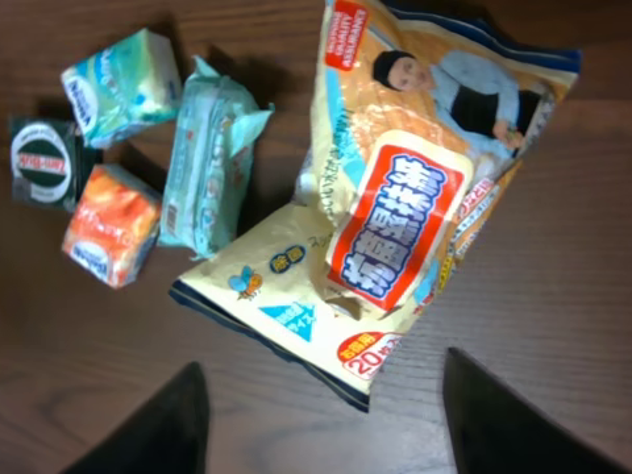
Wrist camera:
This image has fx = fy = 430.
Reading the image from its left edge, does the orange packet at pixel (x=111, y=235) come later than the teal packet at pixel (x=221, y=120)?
No
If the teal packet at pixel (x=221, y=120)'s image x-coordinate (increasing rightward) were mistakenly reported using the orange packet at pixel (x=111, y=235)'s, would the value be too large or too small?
Too small
